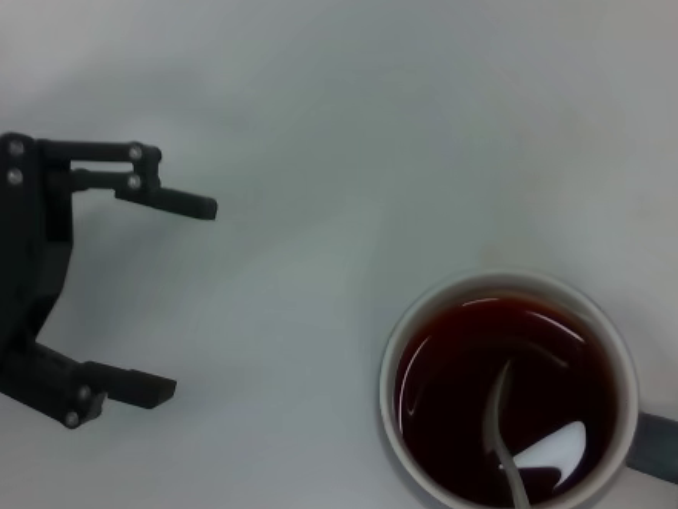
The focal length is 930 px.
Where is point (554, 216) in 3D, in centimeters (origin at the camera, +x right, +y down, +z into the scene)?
(9.0, -1.6, 38.7)

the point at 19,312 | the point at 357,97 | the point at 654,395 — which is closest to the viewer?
the point at 19,312

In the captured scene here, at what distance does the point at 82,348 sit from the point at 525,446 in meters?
0.19

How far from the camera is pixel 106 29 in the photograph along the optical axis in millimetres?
442

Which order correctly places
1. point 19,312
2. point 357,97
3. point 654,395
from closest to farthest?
1. point 19,312
2. point 654,395
3. point 357,97

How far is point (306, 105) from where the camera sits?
41.7 cm

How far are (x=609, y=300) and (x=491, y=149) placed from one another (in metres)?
0.08

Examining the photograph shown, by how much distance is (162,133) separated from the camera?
1.392 ft

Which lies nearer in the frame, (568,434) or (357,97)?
(568,434)

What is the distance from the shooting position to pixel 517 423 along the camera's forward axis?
1.130ft

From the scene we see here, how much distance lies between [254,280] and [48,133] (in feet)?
0.41

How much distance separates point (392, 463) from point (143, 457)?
0.10m

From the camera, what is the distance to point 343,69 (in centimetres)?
41.8

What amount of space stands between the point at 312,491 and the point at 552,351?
0.11m

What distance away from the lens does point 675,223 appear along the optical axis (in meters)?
0.38

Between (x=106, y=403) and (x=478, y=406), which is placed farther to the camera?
(x=106, y=403)

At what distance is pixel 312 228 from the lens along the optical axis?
0.40m

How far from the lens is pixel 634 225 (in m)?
0.38

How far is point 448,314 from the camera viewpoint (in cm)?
34.2

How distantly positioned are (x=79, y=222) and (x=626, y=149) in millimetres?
241

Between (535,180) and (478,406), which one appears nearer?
(478,406)

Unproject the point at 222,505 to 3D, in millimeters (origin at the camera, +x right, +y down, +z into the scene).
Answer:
(-47, 100, 380)

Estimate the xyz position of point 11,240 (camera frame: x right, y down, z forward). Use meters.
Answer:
(-0.109, -0.005, 0.311)
